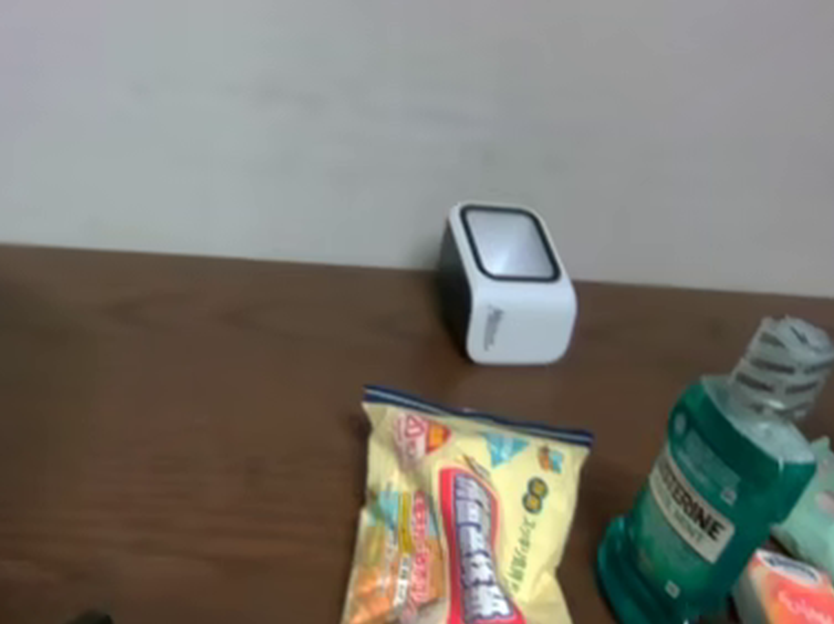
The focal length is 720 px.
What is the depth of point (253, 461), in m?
0.423
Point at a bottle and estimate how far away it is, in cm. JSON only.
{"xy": [735, 465], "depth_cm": 30.4}
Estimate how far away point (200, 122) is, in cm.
56.6
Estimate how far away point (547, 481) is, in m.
0.392
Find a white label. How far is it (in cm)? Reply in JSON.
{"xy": [702, 527], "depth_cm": 32.4}
